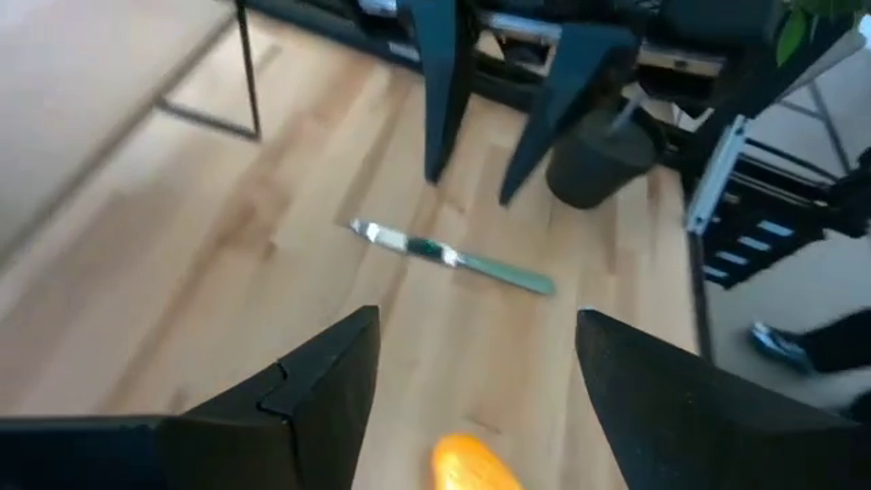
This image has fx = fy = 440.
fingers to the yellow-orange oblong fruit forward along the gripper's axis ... 13.5 cm
